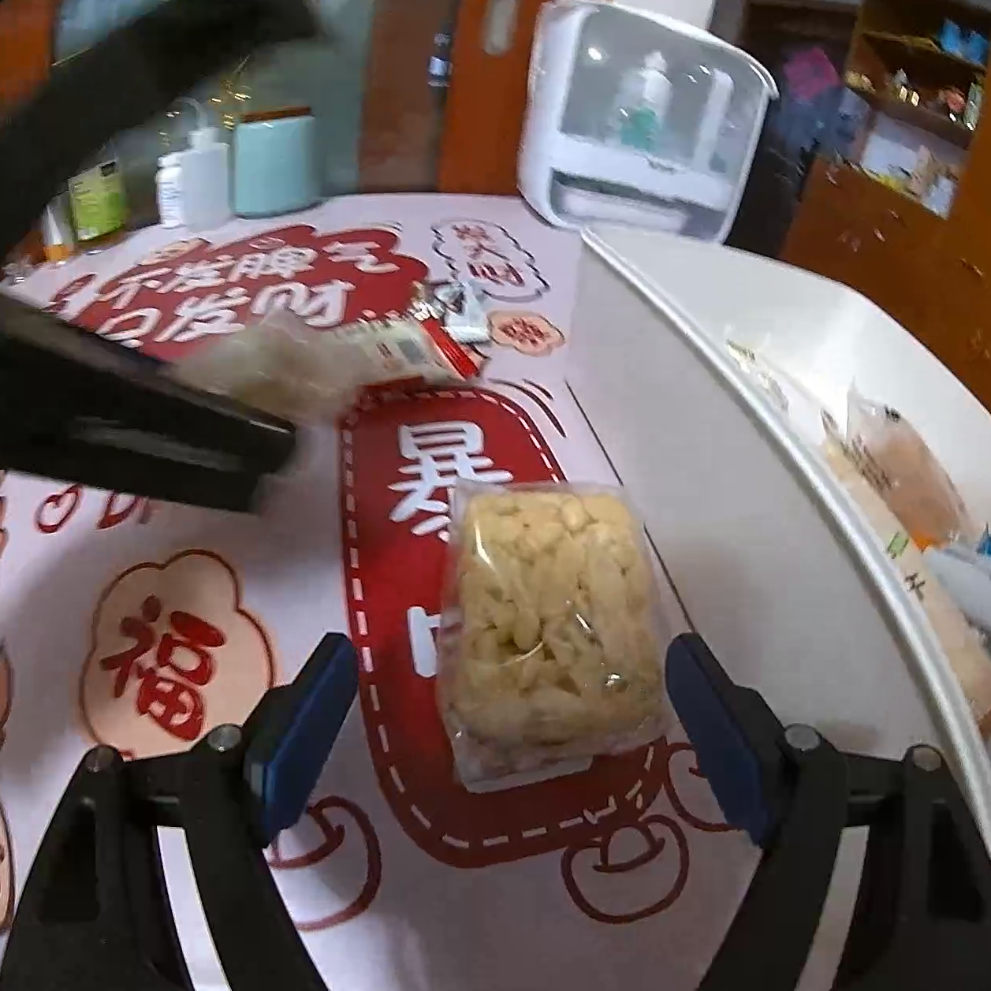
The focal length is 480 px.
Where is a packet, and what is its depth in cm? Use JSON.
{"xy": [551, 643], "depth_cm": 12.7}
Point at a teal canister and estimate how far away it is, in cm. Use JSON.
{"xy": [275, 145], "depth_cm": 37.1}
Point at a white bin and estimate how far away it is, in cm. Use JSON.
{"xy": [770, 555], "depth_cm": 12.0}
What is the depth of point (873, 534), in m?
0.085
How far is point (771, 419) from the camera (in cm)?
11.2
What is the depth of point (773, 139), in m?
1.930
